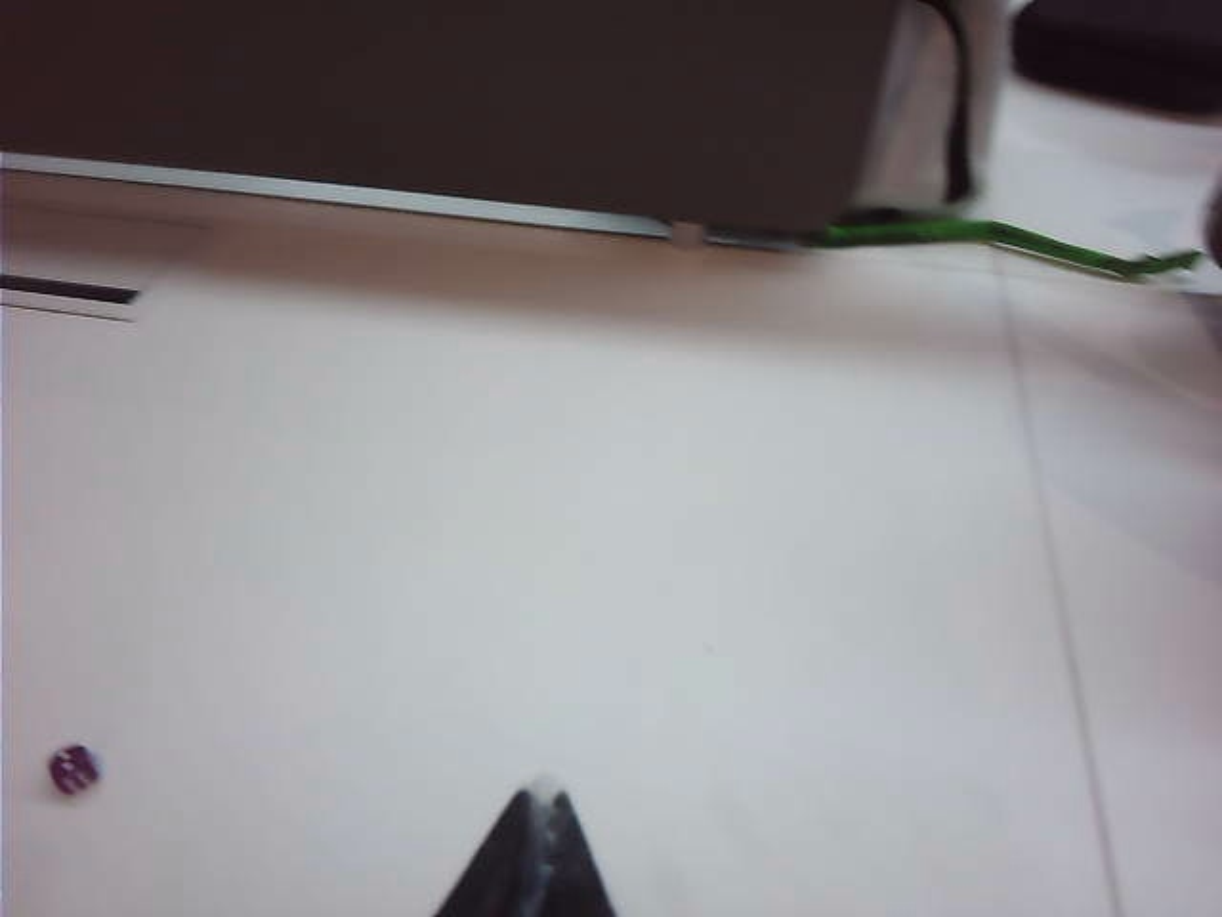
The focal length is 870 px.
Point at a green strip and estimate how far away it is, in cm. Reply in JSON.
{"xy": [930, 230], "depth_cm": 57.9}
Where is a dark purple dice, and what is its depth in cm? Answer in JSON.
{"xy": [73, 765], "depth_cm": 30.5}
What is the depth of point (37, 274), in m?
0.547
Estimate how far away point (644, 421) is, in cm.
45.3
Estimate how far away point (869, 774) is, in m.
0.316
